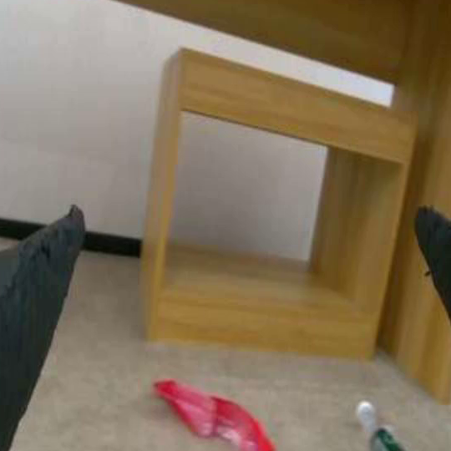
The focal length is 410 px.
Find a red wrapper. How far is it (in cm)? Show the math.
Location: (215, 418)
Opposite edges: (155, 389), (274, 446)
Apparent size = √((274 − 155)² + (446 − 389)²) = 132 px
Actual size ≈ 22.4 cm
Distance = focal length × actual size ÷ apparent size = 410 × 22.4 ÷ 132 = 69.6 cm
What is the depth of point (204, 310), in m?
0.925
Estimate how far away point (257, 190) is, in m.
1.422
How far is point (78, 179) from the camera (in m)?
1.281
